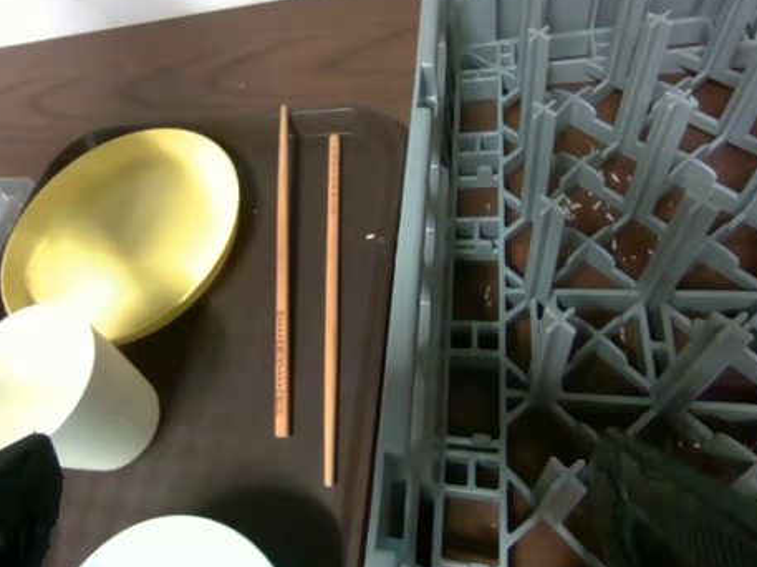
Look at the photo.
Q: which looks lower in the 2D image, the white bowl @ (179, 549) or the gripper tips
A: the white bowl @ (179, 549)
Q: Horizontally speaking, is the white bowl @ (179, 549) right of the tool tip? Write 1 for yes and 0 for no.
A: 0
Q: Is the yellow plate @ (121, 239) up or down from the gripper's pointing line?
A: down
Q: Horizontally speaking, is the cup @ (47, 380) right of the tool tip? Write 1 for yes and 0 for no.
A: 0
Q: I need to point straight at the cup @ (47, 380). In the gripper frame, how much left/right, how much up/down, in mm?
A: left 135 mm, down 86 mm
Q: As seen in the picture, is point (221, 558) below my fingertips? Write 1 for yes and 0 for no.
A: 1
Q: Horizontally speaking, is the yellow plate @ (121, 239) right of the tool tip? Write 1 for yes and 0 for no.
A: 0
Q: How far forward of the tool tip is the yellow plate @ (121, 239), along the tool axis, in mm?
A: around 300 mm
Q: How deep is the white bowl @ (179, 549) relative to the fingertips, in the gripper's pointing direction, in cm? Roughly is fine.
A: around 9 cm
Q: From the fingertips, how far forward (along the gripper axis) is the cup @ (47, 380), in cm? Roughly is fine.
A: around 15 cm
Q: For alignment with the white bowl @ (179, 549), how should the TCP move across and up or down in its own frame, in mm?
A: left 60 mm, down 134 mm
